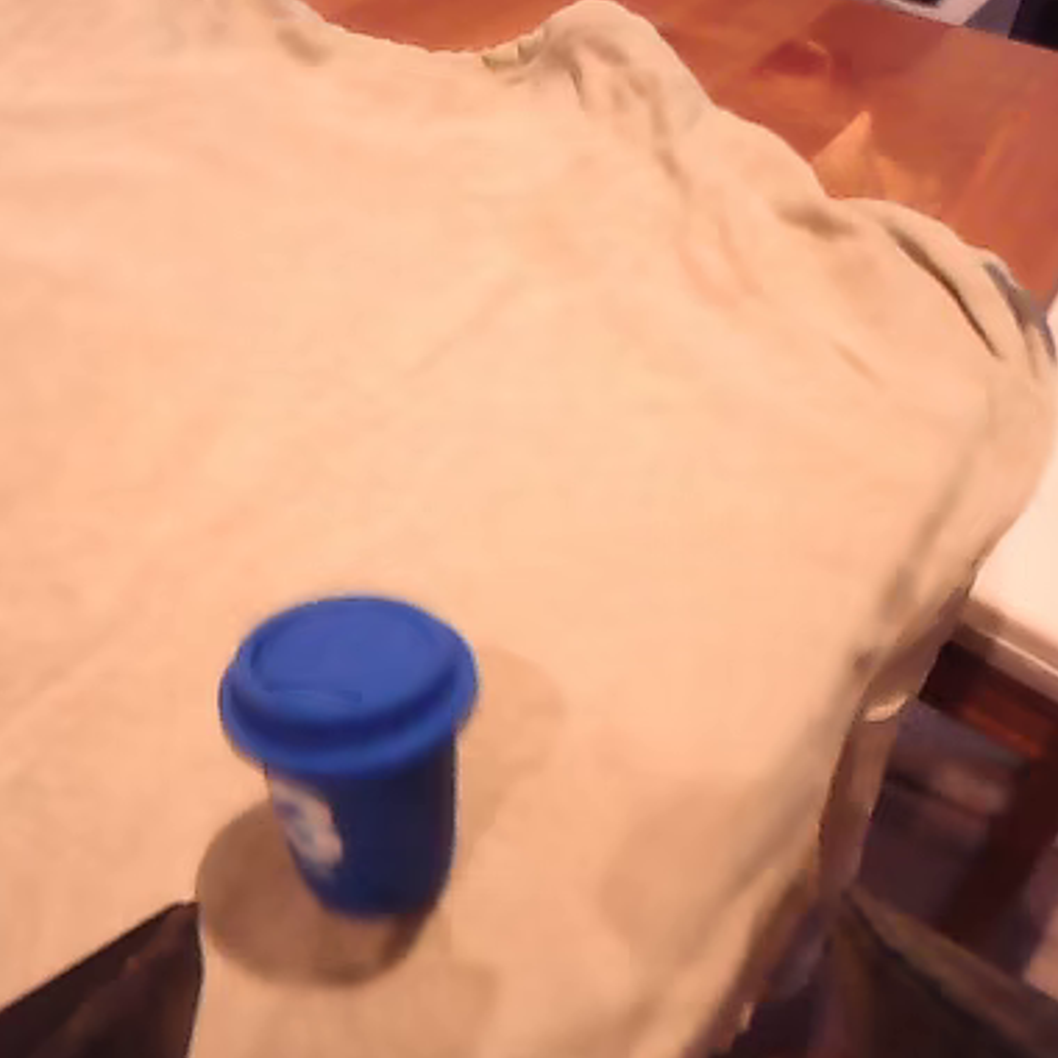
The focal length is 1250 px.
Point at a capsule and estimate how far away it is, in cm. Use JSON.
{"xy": [349, 747], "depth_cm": 16.1}
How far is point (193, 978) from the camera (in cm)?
12.6
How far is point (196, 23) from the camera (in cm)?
41.8
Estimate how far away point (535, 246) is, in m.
0.335
